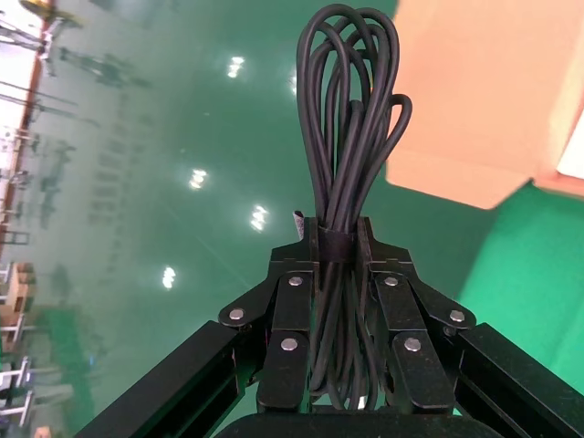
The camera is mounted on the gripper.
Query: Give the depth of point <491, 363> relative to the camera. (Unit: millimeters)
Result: 90 mm
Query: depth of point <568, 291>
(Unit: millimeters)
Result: 337 mm
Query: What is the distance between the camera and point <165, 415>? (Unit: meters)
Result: 0.081 m
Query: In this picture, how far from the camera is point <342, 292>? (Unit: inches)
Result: 6.3 in
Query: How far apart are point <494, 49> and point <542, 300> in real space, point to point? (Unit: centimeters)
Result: 25.7 cm
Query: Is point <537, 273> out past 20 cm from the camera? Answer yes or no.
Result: yes
